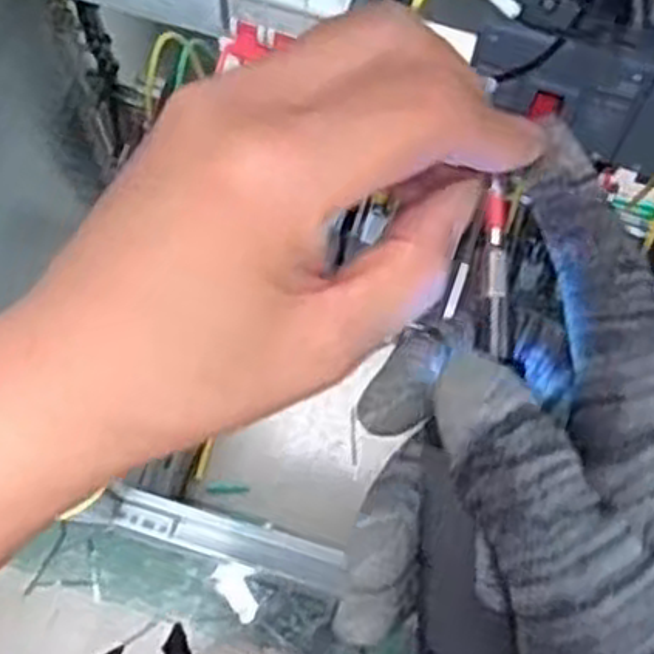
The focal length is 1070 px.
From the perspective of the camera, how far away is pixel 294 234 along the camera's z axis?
229mm

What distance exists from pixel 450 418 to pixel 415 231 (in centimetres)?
4.7

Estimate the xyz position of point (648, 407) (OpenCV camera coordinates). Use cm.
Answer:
(7.3, 1.8, 24.3)

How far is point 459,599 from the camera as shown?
10.05 inches

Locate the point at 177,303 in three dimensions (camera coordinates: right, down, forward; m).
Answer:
(-0.033, -0.006, 0.239)

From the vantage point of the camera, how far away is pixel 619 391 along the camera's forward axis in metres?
0.25

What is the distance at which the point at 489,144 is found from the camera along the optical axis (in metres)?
0.24

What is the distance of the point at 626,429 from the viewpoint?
9.54 inches

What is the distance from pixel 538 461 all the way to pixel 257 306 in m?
0.07

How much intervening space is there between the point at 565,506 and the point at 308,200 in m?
0.08

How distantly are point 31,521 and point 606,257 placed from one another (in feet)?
0.50

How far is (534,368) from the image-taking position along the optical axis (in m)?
0.28

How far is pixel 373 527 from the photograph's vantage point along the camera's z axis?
10.42 inches

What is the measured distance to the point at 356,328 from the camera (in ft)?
0.84

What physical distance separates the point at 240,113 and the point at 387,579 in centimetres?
11.7

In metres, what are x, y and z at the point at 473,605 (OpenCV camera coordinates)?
(0.034, 0.064, 0.254)

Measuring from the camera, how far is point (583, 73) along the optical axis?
1.415ft
